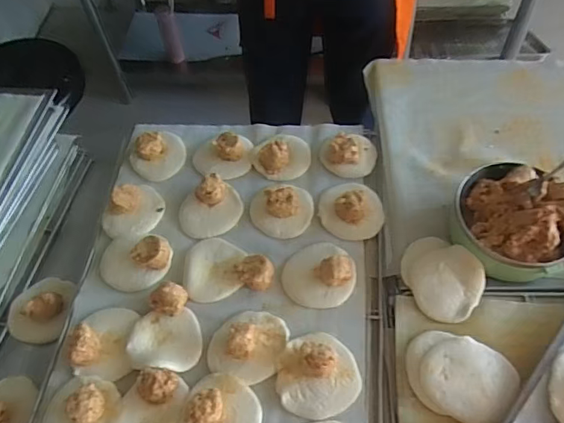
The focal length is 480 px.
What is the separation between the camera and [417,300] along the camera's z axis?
1.891 ft

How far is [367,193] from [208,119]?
1490mm

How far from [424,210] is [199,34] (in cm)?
144.3

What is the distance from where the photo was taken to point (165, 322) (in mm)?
593

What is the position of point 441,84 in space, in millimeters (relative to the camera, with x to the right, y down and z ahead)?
(256, -204, 766)

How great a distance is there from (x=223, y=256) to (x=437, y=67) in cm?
47.2

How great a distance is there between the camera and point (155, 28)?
1767 mm

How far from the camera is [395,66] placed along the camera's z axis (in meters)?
0.788

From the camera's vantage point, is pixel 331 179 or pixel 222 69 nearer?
pixel 331 179

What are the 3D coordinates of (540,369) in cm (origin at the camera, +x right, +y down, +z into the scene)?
(27.4, 16.7, 50.7)

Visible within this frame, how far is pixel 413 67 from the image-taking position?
78.6 centimetres

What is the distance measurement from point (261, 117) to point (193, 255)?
31.94 inches

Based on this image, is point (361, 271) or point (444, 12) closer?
point (361, 271)

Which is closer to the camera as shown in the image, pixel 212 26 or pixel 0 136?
pixel 0 136

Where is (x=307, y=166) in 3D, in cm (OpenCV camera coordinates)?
(3.8, -6.8, 71.2)

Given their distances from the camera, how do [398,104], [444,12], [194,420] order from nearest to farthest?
[194,420] < [398,104] < [444,12]

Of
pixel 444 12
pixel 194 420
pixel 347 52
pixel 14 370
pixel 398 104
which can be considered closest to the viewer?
pixel 194 420

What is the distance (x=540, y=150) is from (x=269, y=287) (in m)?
0.438

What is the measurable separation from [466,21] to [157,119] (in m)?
1.253

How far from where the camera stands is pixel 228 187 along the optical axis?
0.686 meters

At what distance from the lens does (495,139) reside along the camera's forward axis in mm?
708

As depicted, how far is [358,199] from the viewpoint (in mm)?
629

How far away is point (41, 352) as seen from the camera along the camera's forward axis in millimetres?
667
